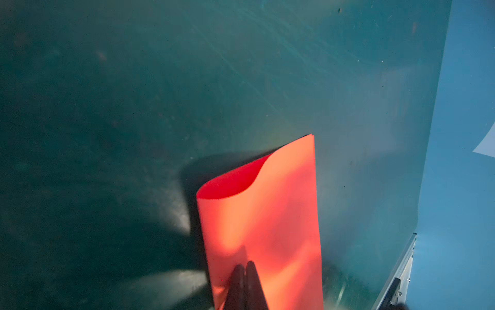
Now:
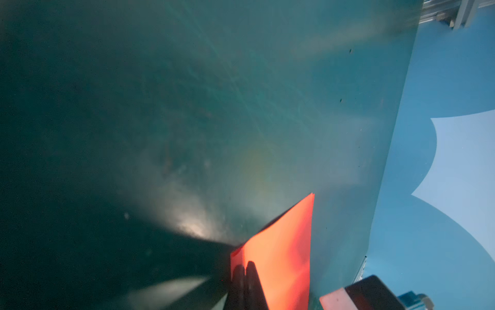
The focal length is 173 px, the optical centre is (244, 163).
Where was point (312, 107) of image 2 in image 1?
[287, 10]
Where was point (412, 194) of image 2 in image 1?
[471, 150]
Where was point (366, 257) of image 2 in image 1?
[415, 234]
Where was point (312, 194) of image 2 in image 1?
[311, 135]
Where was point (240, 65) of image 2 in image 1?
out of view
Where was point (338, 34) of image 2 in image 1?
out of view
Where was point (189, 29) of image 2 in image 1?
out of view
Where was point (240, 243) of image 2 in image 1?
[194, 182]
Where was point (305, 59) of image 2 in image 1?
out of view
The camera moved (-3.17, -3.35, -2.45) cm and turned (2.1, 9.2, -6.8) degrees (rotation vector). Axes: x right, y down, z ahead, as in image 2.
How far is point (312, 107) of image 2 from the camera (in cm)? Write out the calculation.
Same point in image 1: (287, 10)
Lens distortion: small, but non-square pixels can throw off triangulation
Estimated depth: about 12.2 cm
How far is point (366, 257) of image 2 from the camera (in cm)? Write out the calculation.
Same point in image 1: (415, 234)
Lens distortion: small, but non-square pixels can throw off triangulation
Estimated depth: about 61.9 cm
